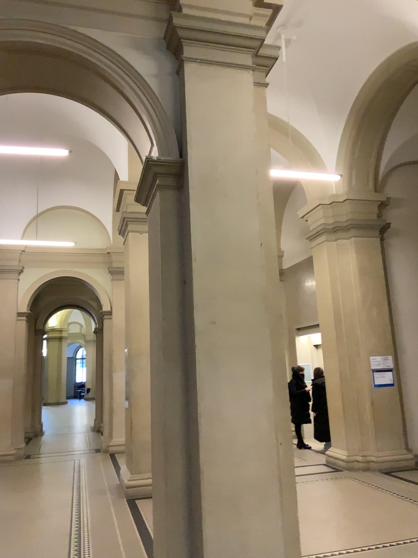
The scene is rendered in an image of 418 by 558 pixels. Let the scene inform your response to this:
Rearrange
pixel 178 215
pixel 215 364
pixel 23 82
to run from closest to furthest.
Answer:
1. pixel 215 364
2. pixel 178 215
3. pixel 23 82

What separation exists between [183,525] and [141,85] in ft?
10.1

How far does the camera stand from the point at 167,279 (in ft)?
10.5

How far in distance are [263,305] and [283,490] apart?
1227 mm

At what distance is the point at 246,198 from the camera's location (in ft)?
10.8

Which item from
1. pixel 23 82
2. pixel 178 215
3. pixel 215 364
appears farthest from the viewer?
pixel 23 82

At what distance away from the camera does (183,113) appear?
3.37 m

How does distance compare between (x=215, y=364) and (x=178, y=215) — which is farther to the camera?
(x=178, y=215)

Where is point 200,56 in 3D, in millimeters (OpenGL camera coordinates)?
(-58, 1596, -3420)

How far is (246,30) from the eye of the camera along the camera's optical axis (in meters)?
3.50

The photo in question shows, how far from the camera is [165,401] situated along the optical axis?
10.3ft

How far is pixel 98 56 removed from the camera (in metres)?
3.42

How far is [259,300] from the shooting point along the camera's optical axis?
3.17 meters

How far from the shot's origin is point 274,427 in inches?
121

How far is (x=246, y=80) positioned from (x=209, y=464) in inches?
109

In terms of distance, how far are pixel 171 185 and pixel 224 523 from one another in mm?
2231

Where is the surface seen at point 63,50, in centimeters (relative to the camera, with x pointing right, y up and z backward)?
(-106, 163, -339)

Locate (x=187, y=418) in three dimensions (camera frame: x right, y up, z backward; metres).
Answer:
(-0.14, -0.97, -3.08)

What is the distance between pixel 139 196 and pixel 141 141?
803 millimetres

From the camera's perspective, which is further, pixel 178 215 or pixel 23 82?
pixel 23 82

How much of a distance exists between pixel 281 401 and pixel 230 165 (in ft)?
5.57

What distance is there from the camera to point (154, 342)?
10.5ft
